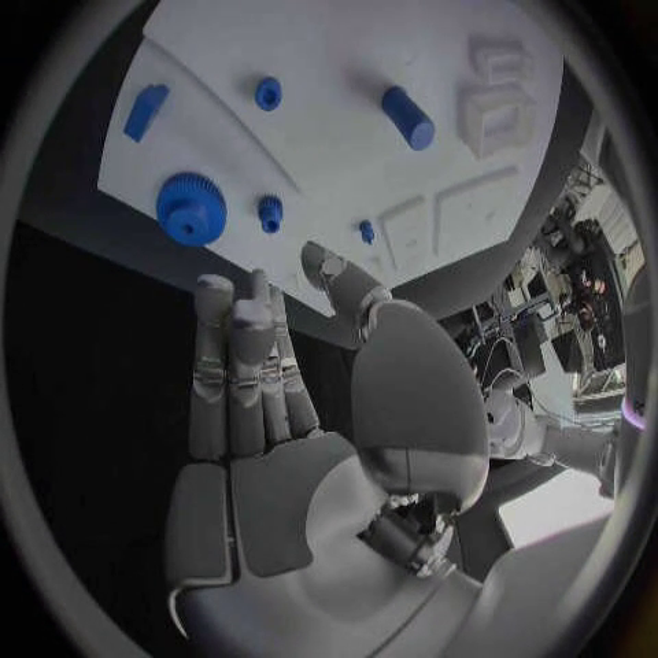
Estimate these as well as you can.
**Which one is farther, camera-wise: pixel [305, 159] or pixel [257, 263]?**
pixel [257, 263]

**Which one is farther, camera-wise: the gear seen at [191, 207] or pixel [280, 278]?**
pixel [280, 278]

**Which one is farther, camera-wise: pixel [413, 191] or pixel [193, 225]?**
pixel [413, 191]

